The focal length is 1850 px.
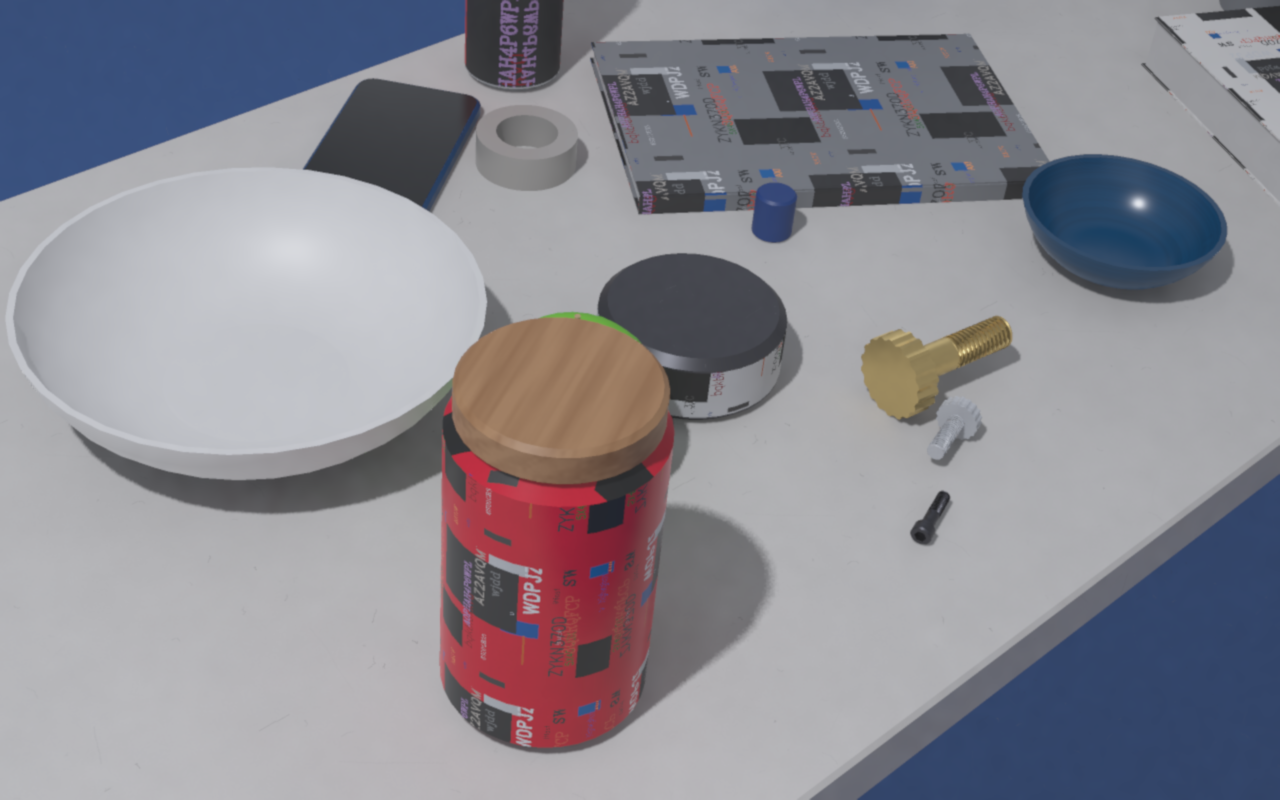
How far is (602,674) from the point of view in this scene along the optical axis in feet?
2.121

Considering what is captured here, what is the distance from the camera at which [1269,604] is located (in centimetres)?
187.1

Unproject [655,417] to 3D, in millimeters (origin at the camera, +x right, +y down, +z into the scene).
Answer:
(5, 6, 593)

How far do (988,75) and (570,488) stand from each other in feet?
1.812

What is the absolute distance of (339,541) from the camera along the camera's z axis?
74.2 cm

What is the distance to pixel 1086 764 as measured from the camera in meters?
1.694

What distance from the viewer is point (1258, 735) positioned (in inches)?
68.38

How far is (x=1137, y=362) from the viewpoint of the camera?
34.37 inches

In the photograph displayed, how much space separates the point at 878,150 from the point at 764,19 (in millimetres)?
163

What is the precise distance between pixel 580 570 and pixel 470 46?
47.7cm

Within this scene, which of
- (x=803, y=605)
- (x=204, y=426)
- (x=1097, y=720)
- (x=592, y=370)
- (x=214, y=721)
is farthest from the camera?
(x=1097, y=720)

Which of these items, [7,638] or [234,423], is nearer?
[7,638]

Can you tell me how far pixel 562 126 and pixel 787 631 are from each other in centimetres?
34.3

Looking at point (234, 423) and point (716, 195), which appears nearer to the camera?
point (234, 423)

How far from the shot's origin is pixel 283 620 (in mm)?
708

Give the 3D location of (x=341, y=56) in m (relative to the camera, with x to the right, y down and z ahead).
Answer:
(-0.411, -0.473, 2.549)

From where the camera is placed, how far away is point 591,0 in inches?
43.36
